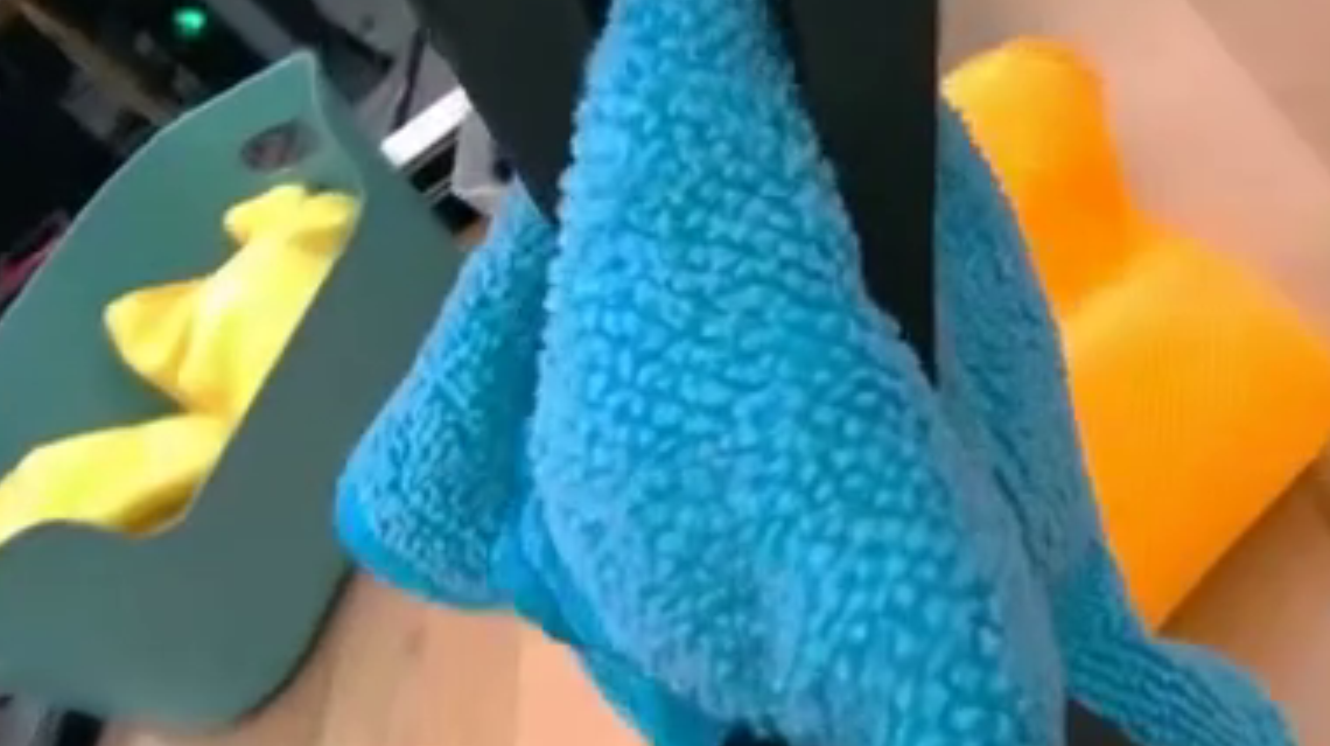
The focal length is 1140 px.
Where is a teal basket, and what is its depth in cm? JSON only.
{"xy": [152, 628], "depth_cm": 39.8}
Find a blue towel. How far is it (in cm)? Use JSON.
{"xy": [666, 460], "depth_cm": 8.0}
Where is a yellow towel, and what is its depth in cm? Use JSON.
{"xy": [1209, 387], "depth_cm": 23.9}
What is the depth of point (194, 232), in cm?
56.8
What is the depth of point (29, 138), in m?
3.436
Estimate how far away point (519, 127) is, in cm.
8.7
